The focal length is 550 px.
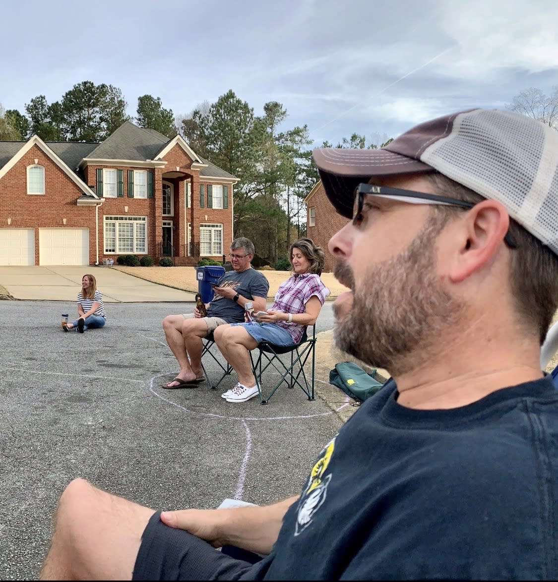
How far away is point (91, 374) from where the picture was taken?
602cm

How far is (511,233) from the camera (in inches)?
40.9

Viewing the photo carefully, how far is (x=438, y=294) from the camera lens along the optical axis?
1064 millimetres

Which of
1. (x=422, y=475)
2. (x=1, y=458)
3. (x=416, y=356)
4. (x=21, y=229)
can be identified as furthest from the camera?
(x=21, y=229)

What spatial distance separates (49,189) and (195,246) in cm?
869

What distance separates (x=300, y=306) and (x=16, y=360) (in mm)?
3688

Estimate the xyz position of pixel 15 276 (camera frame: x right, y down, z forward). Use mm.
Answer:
(-10513, -584, 21812)

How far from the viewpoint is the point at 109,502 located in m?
1.52

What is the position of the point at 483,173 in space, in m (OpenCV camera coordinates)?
(0.38, -0.22, 1.03)

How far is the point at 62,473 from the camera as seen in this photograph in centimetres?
326

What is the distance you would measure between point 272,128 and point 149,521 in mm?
48819

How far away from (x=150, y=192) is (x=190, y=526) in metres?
32.5

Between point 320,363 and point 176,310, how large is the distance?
24.0 feet

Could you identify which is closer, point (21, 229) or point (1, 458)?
point (1, 458)

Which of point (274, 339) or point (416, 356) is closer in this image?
point (416, 356)

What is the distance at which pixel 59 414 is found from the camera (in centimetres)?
446

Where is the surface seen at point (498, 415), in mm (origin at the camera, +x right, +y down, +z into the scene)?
(368, 208, 914)

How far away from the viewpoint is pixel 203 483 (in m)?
3.19

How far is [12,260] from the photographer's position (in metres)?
28.7

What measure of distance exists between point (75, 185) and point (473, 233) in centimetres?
3179

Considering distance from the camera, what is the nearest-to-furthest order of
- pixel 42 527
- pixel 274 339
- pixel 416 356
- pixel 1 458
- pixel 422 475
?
pixel 422 475
pixel 416 356
pixel 42 527
pixel 1 458
pixel 274 339

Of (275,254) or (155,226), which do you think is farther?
(275,254)

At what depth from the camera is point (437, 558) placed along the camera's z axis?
2.51 feet
